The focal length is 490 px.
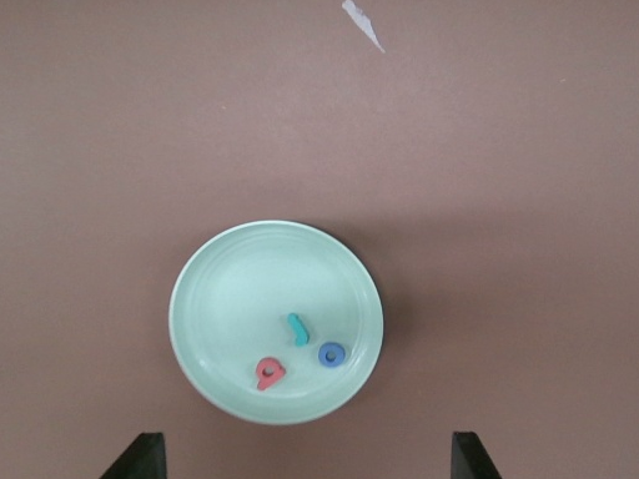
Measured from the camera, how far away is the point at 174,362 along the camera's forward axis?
483 mm

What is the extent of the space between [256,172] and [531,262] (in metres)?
0.270

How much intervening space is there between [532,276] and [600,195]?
96 millimetres

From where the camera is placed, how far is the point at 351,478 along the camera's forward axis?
49.3 centimetres

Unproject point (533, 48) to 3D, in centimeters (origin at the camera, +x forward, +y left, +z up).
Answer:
(41.8, -18.6, 16.7)

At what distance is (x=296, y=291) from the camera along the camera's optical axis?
0.461 m

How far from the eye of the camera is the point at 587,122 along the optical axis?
0.425 m

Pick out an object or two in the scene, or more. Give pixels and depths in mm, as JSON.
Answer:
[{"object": "smooth round green plate", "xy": [214, 328], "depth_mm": 470}]

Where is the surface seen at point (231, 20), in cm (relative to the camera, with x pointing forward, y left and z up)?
(42.9, 7.6, 18.9)

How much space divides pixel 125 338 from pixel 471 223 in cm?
35.3

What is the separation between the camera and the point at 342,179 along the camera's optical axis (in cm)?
44.5

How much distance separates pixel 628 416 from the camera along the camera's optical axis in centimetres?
46.6

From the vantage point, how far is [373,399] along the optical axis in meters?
0.478

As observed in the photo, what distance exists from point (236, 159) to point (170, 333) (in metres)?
0.171

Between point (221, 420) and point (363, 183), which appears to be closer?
point (363, 183)

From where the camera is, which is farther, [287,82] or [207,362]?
[207,362]

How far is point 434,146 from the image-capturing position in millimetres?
436
